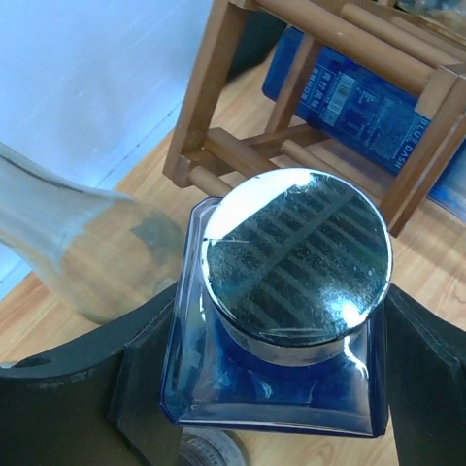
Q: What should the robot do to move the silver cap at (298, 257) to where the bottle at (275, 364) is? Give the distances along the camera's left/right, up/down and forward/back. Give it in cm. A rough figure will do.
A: left by 1; down by 3; forward by 1
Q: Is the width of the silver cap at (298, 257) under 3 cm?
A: no
